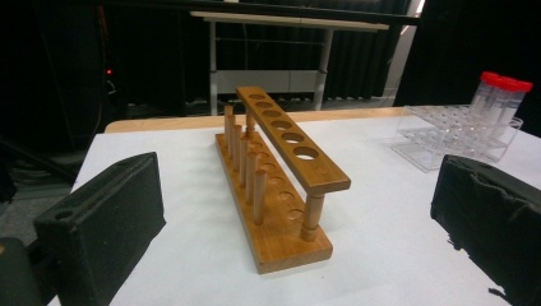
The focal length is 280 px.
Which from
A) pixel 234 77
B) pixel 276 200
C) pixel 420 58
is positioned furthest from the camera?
pixel 234 77

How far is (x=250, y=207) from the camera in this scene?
27.9cm

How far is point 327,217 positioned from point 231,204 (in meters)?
0.104

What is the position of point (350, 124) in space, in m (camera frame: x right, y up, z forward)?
(0.153, 0.057, 0.533)

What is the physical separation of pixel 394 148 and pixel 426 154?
48 millimetres

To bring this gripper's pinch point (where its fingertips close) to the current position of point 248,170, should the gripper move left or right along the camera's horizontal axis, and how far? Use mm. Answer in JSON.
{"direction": "left", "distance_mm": 31}

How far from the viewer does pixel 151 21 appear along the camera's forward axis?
5.054 feet

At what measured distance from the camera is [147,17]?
154.6 centimetres

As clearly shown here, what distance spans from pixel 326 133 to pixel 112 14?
1.813 meters

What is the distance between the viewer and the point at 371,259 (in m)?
0.252

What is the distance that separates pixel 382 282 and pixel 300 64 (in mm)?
2162

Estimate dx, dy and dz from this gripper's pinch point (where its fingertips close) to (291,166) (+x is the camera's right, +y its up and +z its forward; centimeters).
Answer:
(0.8, -0.3, 11.4)

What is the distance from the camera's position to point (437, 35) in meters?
1.370

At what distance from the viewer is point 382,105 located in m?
2.583

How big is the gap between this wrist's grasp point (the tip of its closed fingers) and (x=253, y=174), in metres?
0.148

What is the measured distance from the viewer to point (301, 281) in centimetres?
22.7

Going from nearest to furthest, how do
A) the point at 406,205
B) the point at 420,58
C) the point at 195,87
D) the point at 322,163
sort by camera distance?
the point at 322,163
the point at 406,205
the point at 420,58
the point at 195,87

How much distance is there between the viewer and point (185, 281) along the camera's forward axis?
0.716 feet

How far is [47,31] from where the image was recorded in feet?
3.507

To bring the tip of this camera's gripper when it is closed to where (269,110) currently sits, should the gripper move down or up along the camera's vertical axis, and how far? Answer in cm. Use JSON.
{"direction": "up", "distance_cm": 5.8}

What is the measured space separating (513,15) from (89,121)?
189.4cm

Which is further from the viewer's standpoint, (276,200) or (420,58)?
(420,58)

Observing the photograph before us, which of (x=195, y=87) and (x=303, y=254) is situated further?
(x=195, y=87)

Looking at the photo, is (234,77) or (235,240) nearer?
(235,240)

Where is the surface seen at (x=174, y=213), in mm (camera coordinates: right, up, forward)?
(-98, -61, 282)

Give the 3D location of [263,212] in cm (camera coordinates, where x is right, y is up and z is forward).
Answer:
(-0.6, -5.3, 25.3)

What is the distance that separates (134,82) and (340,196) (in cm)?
187.8
